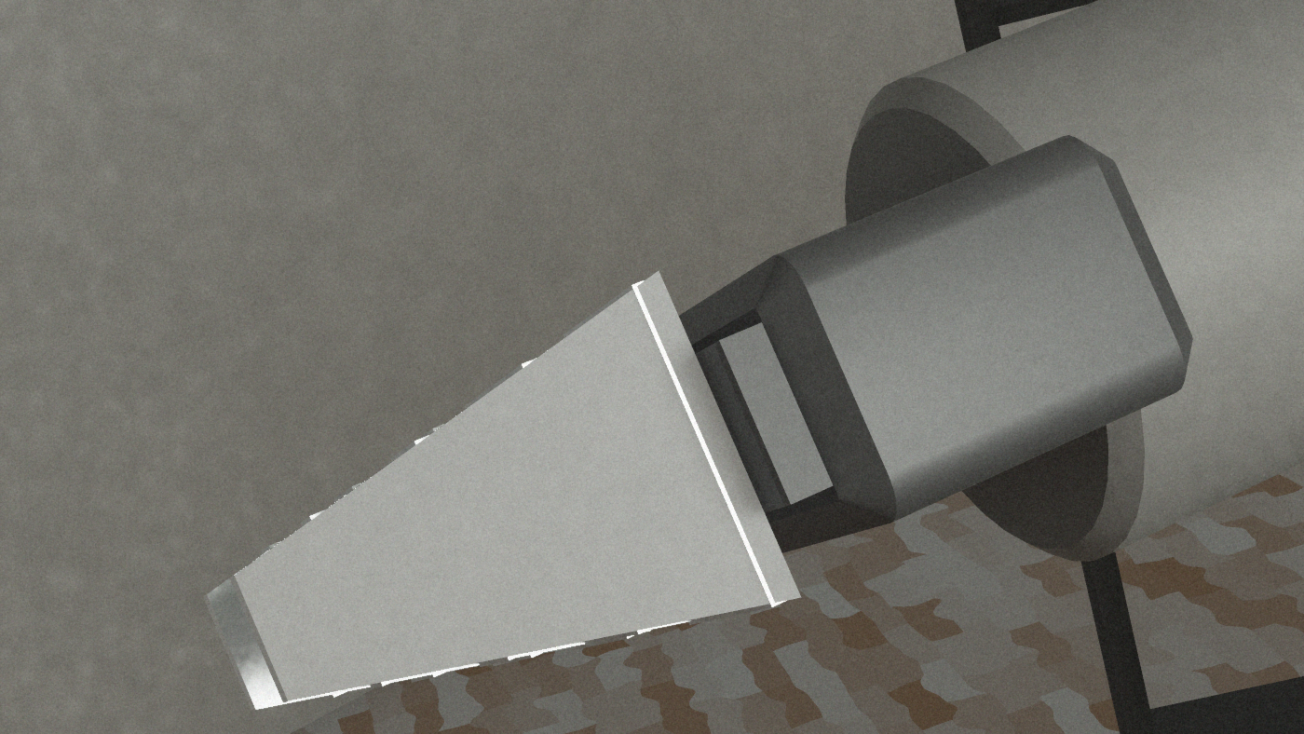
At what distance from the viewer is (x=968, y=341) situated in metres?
0.266

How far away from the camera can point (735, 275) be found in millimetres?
4065

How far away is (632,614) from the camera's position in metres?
0.272

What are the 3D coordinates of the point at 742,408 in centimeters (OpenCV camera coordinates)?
(0.9, 0.4, 26.2)

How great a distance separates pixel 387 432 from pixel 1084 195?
339.7cm

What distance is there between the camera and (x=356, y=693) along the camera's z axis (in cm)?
361.9

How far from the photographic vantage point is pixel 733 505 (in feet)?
0.881

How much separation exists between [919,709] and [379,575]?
9.360 ft

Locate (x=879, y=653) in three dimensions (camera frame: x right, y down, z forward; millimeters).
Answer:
(290, 365, 3284)

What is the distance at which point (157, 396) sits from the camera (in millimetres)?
3403

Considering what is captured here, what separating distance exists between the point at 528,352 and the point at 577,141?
0.327 metres

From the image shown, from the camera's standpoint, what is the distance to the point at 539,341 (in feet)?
12.515

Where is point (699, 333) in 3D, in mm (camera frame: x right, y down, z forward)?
(5, -4, 286)

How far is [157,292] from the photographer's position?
11.150 feet

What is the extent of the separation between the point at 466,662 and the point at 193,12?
3.240 m

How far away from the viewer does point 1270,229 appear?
30.4 cm

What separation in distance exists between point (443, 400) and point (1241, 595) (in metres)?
1.178

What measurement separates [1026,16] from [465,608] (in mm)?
1581
